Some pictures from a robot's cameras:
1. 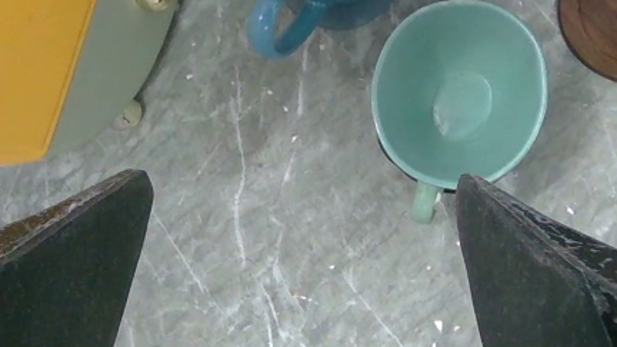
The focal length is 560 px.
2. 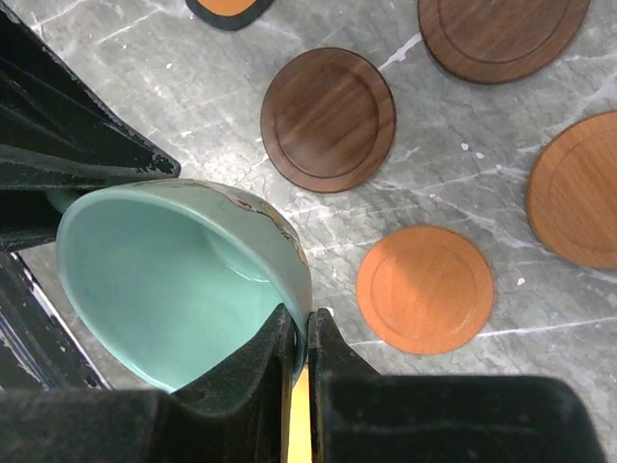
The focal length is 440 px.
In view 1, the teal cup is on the right.
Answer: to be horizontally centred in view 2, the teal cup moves right.
